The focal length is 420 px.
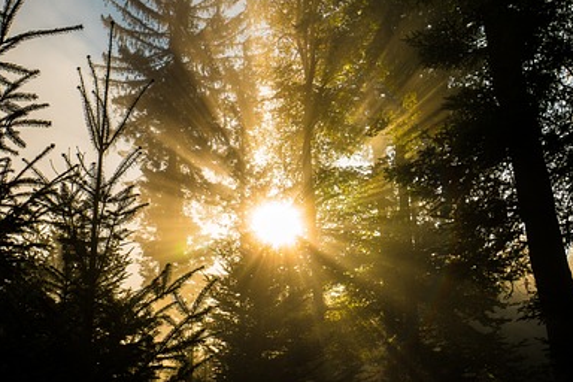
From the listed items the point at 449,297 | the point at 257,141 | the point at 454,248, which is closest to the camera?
the point at 454,248

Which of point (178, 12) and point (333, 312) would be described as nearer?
point (333, 312)

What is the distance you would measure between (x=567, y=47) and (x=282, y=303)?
682cm

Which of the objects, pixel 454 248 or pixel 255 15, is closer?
pixel 454 248

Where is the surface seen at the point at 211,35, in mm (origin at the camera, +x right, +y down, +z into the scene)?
(-3675, -7361, 20566)

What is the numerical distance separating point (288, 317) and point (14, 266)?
5960 mm

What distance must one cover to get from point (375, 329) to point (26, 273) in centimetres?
1142

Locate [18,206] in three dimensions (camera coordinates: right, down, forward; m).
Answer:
(-1.90, 0.11, 2.78)

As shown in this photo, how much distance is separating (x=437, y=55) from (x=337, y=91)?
5825 mm

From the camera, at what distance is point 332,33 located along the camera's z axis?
1374 centimetres

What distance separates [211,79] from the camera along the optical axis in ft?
67.1

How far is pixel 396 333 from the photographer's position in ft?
40.4

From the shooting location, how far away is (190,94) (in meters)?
19.4

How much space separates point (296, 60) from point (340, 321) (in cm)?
875

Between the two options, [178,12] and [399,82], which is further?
[178,12]

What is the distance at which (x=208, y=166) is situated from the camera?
19.1 m

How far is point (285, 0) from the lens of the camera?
1423 cm

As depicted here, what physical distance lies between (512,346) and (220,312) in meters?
10.7

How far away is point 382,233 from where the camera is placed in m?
14.1

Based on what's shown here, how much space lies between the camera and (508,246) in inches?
312

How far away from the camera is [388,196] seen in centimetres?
1904

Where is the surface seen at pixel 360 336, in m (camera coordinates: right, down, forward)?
(2.34, 4.67, 13.10)

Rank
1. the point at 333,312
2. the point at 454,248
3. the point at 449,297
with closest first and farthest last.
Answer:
the point at 454,248 → the point at 333,312 → the point at 449,297
